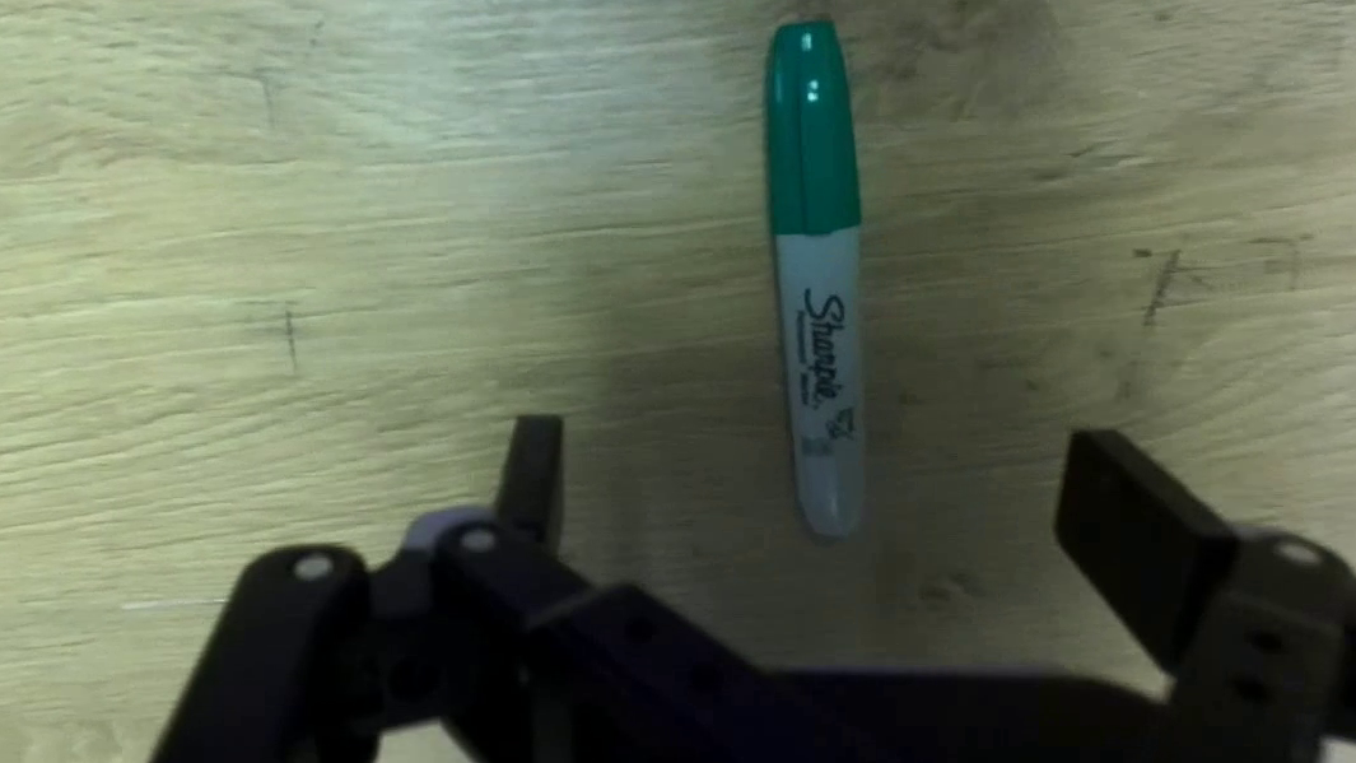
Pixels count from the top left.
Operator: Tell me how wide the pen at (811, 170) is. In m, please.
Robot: 0.021
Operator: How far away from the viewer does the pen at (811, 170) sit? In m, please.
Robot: 0.238
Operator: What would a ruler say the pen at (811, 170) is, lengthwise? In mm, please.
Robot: 143
